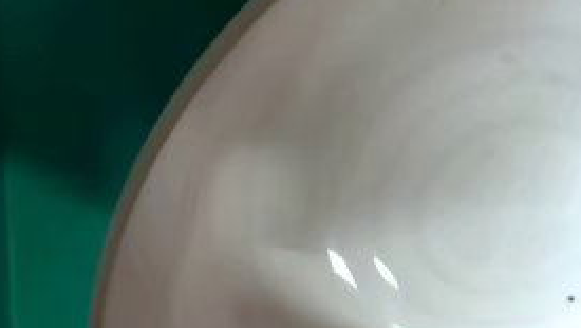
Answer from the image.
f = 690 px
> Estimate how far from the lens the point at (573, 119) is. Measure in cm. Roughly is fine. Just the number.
12
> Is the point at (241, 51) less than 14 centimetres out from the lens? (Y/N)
Y
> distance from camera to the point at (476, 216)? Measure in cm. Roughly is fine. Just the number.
12
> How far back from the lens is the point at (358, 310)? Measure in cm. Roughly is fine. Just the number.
13
